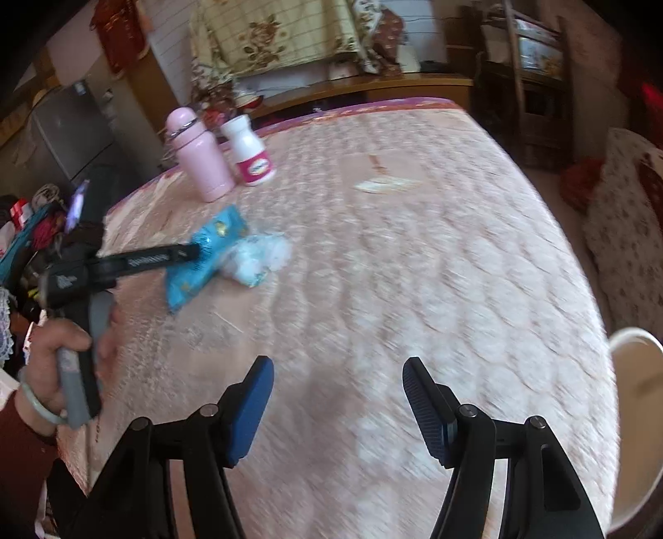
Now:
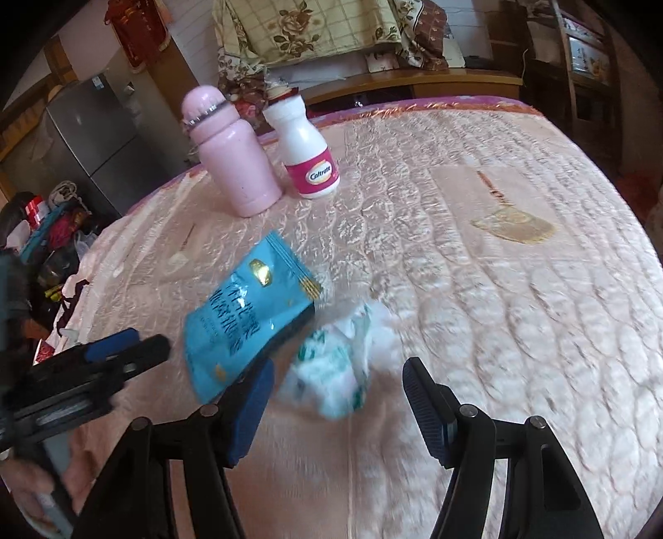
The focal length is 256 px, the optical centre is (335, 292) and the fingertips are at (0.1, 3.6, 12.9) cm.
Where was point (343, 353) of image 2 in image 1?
[258, 254]
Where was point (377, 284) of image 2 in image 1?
[283, 227]
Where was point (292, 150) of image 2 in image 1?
[239, 153]
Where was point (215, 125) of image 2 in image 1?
[189, 136]
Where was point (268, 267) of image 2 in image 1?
[225, 225]
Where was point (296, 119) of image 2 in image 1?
[242, 130]
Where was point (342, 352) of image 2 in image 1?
[257, 253]
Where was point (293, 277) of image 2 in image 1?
[237, 229]
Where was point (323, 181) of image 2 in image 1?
[260, 172]
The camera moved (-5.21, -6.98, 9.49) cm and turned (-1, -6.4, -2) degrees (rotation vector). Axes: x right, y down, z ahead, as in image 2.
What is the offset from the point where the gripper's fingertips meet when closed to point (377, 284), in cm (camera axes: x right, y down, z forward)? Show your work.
Match in image 1: (283, 227)
Lens distortion: small
Corrected for the turn = (283, 227) rotated by (1, 6.4, 2) degrees = (314, 222)
Disparity in x = 314 - 377 = -63 px
Pixels from centre = 314 - 335 = -21 px
Depth = (focal length * move right - pixels from centre * move ahead) / disparity = (256 * (-5.21) - (-21) * 9.49) / (-63) = (-1333.76 - (-199.29)) / (-63) = -1134.47 / (-63) = 18.0 cm
Right of the camera = (x - centre x) * depth / focal length = (377 - 335) * 18.0 / 256 = 3.0 cm
Down from the camera = (y - centre y) * depth / focal length = (284 - 292) * 18.0 / 256 = -0.6 cm
From the fingertips = (right, down, depth) - fingertips = (3.0, -0.6, 18.0) - (0.1, 3.6, 12.9) = (2.9, -4.2, 5.1) cm
Between the fingers? no
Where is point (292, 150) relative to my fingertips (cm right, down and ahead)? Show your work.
Match in image 1: (239, 153)
Lens distortion: too large to triangulate
Depth ≈ 21.5 cm
Right of the camera ≈ -4.1 cm
Down from the camera ≈ -13.6 cm
From the fingertips = (right, down, depth) - fingertips = (-4.1, -13.6, 21.5) - (0.1, 3.6, 12.9) = (-4.2, -17.2, 8.6) cm
Between the fingers? no
